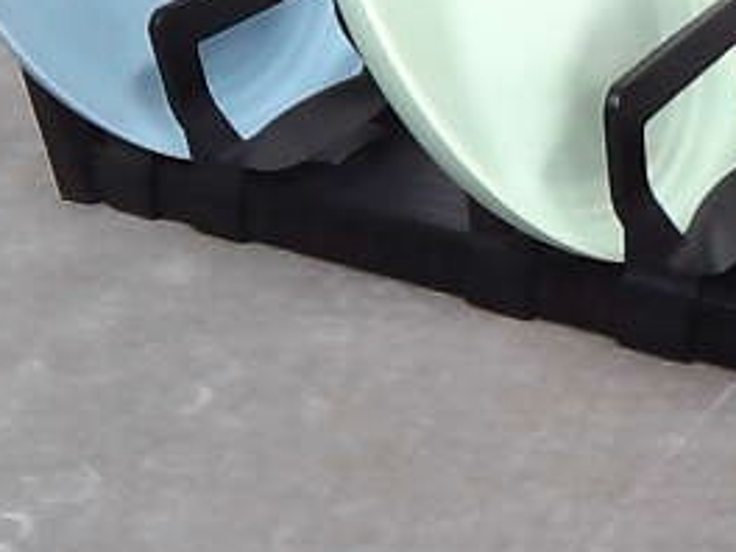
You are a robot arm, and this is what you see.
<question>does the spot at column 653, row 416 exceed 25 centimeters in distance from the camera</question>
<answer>Yes.</answer>
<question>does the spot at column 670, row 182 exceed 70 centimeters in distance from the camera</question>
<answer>No.</answer>
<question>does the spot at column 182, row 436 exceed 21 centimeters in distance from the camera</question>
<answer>Yes.</answer>
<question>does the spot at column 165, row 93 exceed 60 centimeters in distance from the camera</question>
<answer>No.</answer>
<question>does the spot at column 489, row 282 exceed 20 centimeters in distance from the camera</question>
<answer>Yes.</answer>
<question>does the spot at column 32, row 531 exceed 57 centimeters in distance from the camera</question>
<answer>No.</answer>
